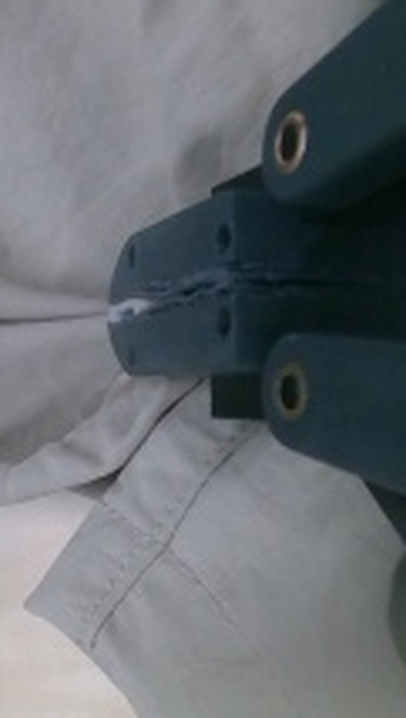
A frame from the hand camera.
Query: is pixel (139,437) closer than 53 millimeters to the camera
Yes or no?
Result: No
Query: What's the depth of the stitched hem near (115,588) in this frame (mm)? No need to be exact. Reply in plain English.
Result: Close to 124 millimeters.
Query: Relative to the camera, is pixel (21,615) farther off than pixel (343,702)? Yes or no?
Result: Yes
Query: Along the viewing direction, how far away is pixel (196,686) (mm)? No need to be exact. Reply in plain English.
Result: The camera is 116 millimeters from pixel (196,686).
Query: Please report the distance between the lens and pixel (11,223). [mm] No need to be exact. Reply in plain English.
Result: Around 124 millimeters.
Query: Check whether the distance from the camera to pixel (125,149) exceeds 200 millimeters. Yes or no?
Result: No
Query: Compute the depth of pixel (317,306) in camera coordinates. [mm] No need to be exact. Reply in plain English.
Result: Pixel (317,306) sits about 83 millimeters away.
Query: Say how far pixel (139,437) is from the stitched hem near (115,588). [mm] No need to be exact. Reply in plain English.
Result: Around 29 millimeters.
